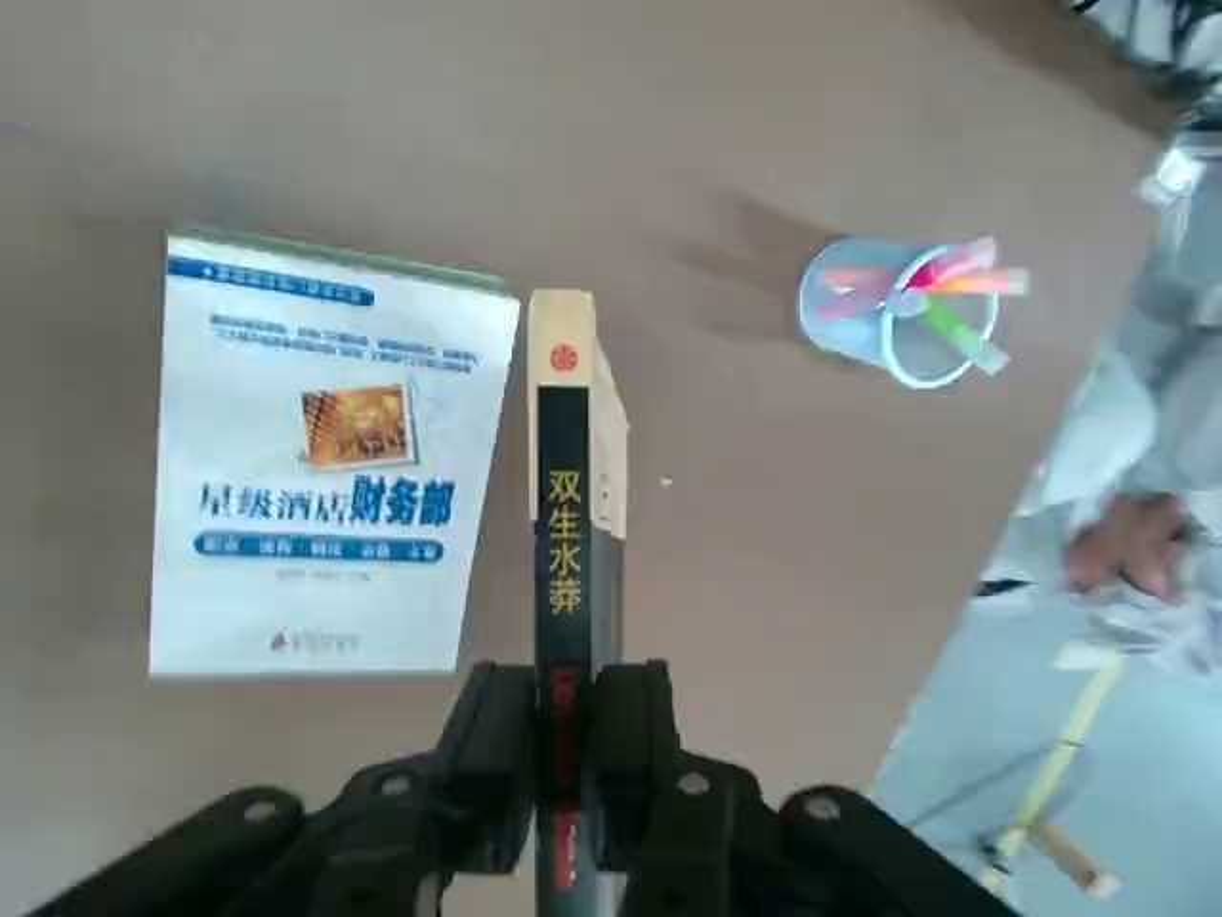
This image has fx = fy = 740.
the book at (333, 381) broader than 36 cm
Return JSON.
Answer: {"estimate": false}
How long is the book at (333, 381) in reality? [centimetres] Return JSON.
Answer: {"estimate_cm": 24.5}
Find the distance between the book at (333, 381) and the camera. [centimetres] Return JSON.
Answer: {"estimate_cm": 38.5}
